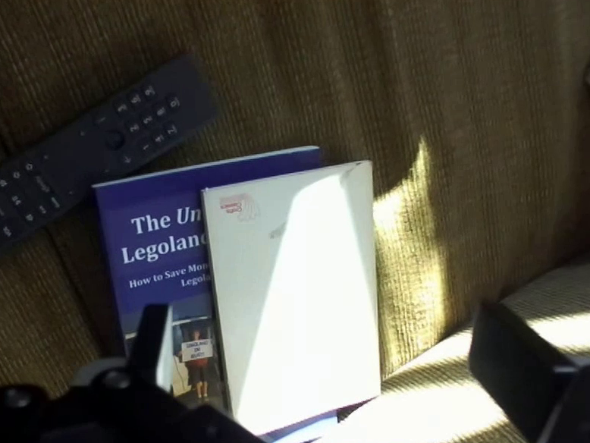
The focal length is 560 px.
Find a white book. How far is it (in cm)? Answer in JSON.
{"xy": [288, 222], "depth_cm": 38.0}
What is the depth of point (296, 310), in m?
0.400
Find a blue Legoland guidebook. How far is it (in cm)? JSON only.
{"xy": [150, 207], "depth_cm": 35.0}
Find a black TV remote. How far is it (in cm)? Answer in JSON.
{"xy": [133, 127], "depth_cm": 33.7}
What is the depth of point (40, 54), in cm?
32.9
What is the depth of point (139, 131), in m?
0.340
